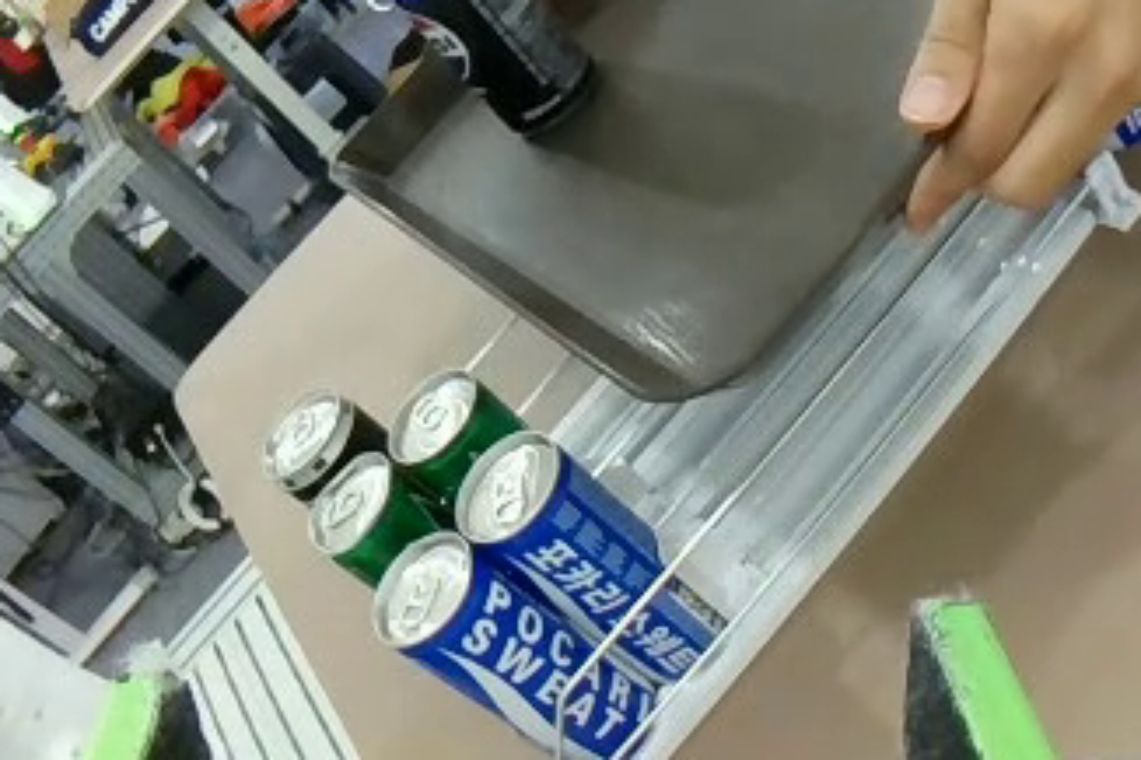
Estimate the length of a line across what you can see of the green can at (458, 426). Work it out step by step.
Real size ≈ 5.1 cm
Opposite edges: (411, 480), (487, 394)
Size in pixels = √((487 - 411)² + (480 - 394)²) = 115 px
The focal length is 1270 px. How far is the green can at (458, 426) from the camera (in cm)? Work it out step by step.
Distance = focal length × real size / size in pixels = 1270 × 5.1 / 115 = 56.3 cm
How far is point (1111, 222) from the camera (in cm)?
58.9
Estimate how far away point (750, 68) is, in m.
0.560
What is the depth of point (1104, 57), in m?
0.399
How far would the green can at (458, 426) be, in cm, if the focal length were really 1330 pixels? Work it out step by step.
Distance = focal length × real size / size in pixels = 1330 × 5.1 / 115 = 59.0 cm
